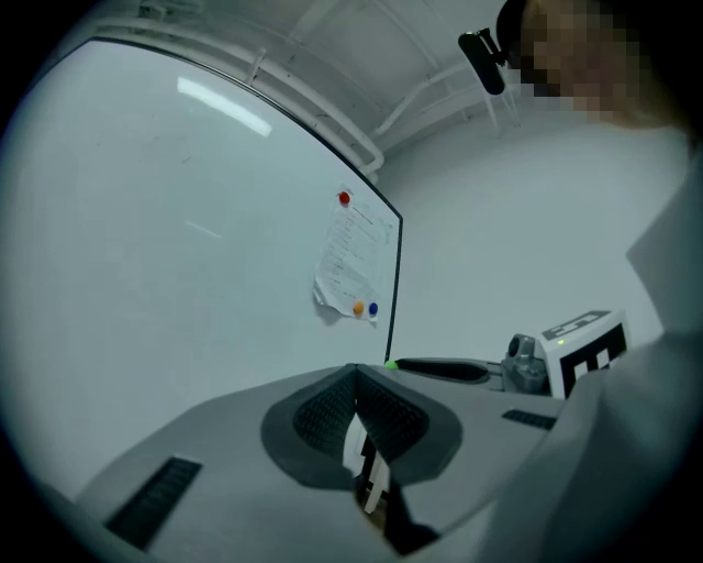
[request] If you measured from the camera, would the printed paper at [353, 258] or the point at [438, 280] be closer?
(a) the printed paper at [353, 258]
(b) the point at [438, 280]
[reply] a
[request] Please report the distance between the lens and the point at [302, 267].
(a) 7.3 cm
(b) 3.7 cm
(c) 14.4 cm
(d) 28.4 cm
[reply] d
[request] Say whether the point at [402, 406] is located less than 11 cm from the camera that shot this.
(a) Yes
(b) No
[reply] a
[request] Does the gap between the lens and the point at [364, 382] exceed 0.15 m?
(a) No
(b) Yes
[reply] a
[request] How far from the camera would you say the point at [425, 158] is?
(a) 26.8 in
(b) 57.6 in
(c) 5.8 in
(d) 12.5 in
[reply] b
